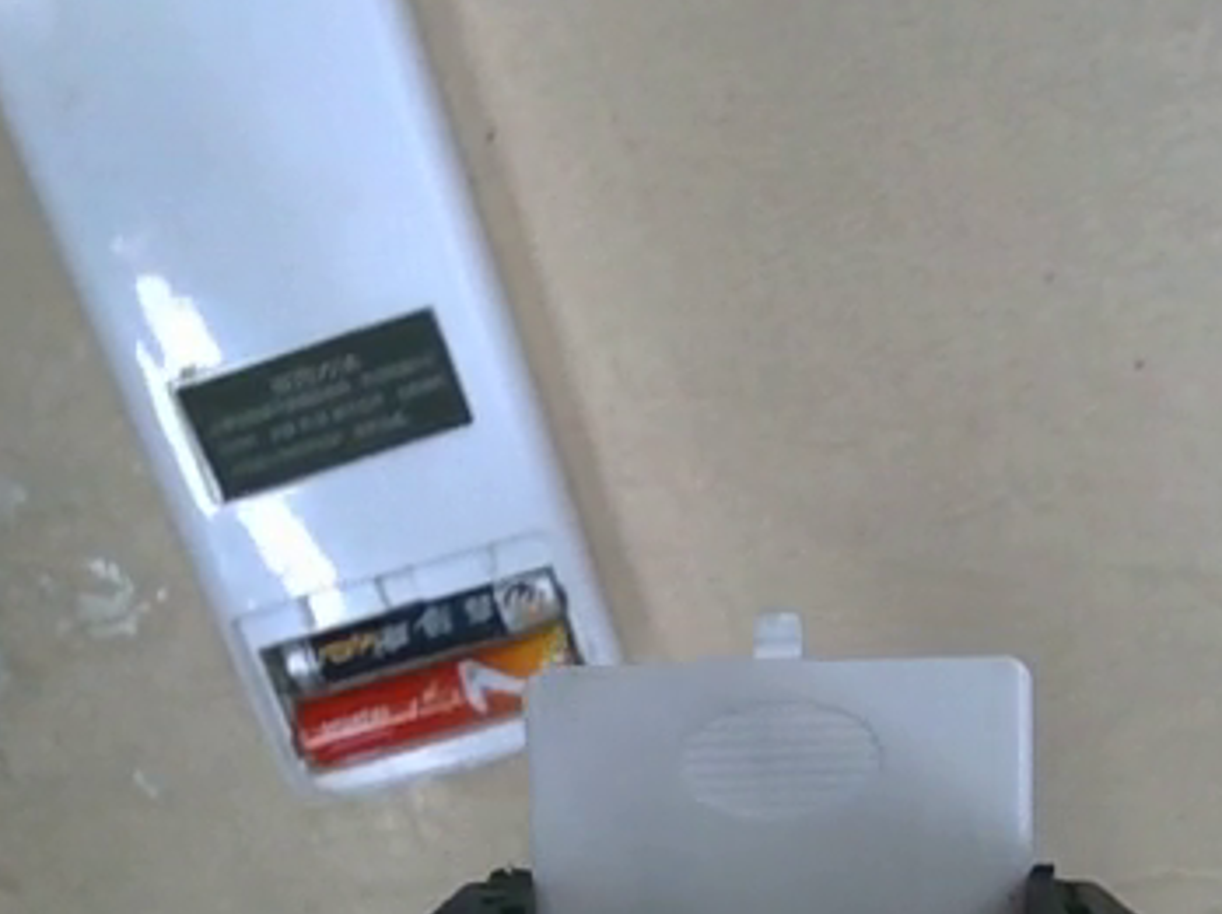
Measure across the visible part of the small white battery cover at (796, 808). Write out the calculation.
Actual span ≈ 4.7 cm
Endpoints: (532, 814), (1029, 804)
Span in the image = sqrt((1029 - 532)^2 + (814 - 804)^2) = 497 px
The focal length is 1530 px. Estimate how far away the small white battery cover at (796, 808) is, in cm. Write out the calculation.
Distance = focal length * actual span / span in the image = 1530 * 4.7 / 497 = 14.5 cm
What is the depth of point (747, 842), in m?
0.144
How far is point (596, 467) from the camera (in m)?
0.232
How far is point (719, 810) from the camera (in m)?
0.143
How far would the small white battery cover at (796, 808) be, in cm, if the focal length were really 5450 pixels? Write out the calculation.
Distance = focal length * actual span / span in the image = 5450 * 4.7 / 497 = 51.5 cm
